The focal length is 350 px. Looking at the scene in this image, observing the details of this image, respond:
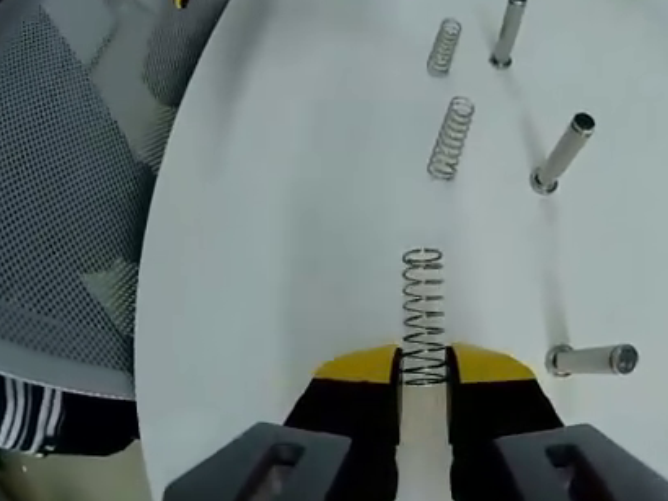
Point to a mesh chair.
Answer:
[57,172]

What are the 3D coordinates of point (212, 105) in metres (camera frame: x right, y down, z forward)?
(-0.093, -0.100, 0.226)

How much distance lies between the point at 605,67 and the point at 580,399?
0.806ft

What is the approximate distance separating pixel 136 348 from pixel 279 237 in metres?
0.116

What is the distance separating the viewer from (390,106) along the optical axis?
0.650ft

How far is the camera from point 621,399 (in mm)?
121

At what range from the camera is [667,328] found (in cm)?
12.3

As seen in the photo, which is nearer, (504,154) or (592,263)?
(592,263)

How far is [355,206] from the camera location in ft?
0.594

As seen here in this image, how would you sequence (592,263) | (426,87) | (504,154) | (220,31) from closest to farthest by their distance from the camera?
(592,263) → (504,154) → (426,87) → (220,31)

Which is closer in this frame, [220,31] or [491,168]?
[491,168]

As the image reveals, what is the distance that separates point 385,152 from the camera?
188 millimetres

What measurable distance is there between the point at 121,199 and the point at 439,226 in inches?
8.42

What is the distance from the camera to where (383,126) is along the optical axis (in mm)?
194

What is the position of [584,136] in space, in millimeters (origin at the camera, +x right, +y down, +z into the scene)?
(107, -47, 114)

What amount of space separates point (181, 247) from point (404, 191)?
0.134 metres

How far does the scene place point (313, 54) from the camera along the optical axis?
225 millimetres

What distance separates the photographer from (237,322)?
17.4 centimetres
